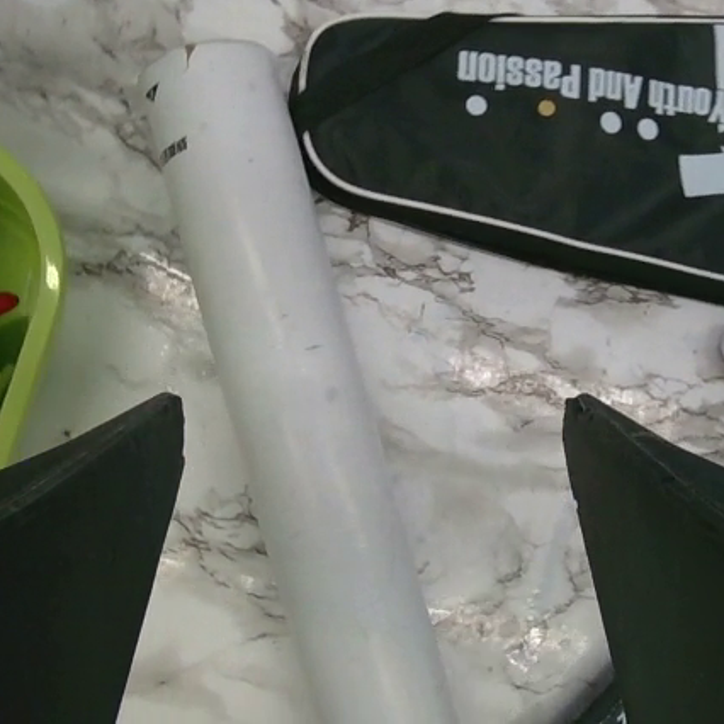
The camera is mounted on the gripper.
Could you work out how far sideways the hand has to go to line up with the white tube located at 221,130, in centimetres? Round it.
My estimate is 7 cm left.

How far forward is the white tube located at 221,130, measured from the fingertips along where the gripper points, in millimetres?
170 mm in the pointing direction.

